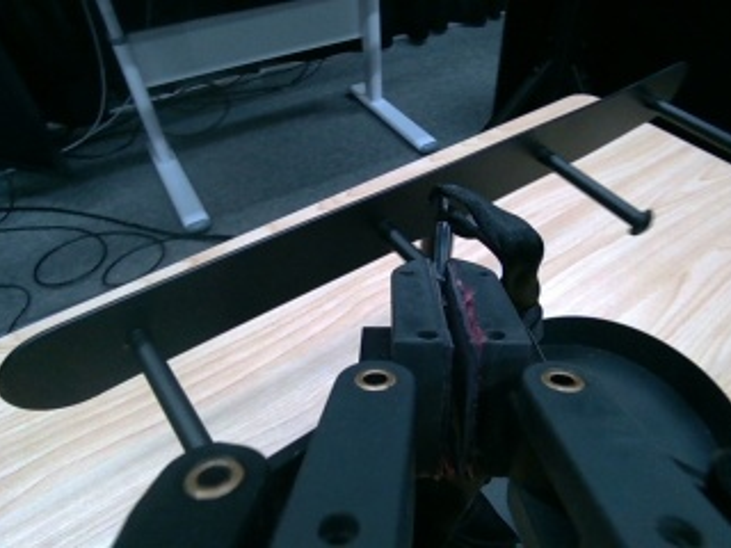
> What's the z-distance of the flat crossbar near (284, 279) from the camera? (Unit: cm) Roughly is fine.
13 cm.
> Say how far point (576, 352) is from the flat crossbar near (284, 279). (Unit: cm) Roughly is fine.
25 cm.
> How far off is point (76, 208) from whoever took this picture? (Unit: cm) Roughly is fine.
147 cm.
